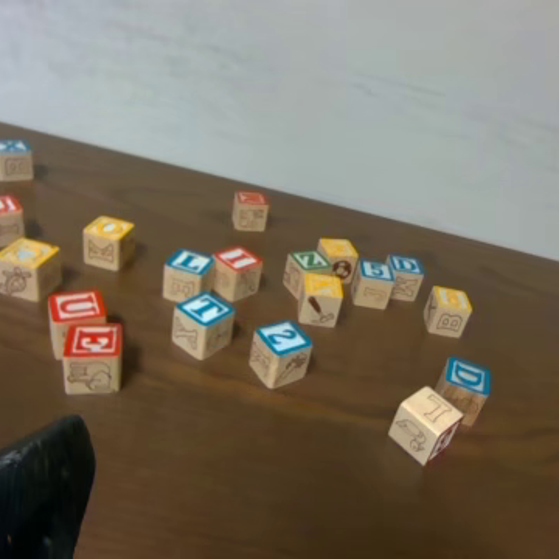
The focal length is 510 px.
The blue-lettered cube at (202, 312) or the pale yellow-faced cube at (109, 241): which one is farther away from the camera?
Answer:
the pale yellow-faced cube
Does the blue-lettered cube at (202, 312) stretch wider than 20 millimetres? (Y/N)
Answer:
Y
